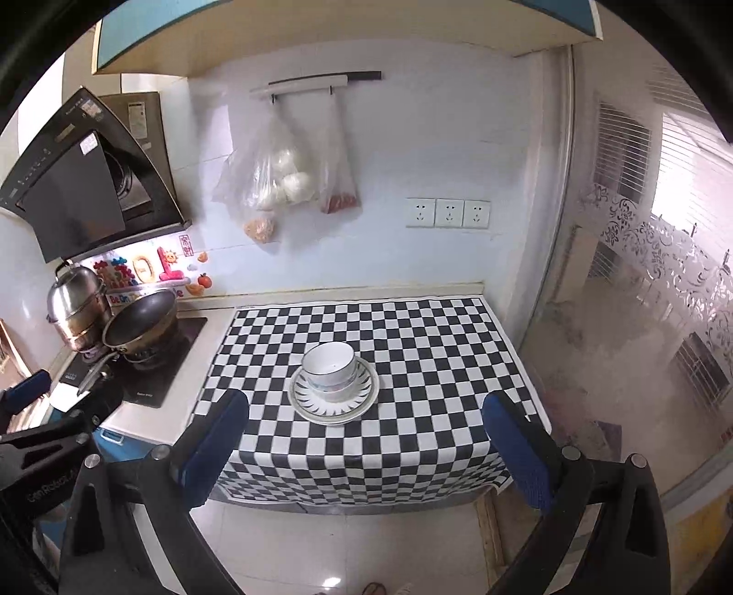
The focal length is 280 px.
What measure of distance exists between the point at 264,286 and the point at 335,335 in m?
0.322

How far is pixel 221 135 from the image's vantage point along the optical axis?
24.00 inches

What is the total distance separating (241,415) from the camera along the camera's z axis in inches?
4.02

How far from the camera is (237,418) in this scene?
0.322ft

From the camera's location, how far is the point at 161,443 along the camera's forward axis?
20.38 inches

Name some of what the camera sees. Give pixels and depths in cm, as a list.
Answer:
- stove (151, 366): 69.5 cm
- tiled floor (339, 549): 86.2 cm

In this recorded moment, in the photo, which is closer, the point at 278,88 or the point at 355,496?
the point at 278,88

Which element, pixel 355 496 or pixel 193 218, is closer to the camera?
pixel 355 496

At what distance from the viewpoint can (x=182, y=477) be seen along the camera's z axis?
57mm

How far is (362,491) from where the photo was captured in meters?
0.604

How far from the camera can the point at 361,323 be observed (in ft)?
2.823

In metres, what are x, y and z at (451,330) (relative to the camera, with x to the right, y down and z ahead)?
(0.256, 0.061, 0.817)

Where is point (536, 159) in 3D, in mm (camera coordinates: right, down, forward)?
(437, -386, 551)

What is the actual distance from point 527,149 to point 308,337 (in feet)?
2.880

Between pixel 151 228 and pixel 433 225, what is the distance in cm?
88.5

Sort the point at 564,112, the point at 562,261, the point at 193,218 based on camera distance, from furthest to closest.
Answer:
the point at 193,218, the point at 562,261, the point at 564,112

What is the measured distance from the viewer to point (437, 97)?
576 mm

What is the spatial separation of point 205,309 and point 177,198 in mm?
435
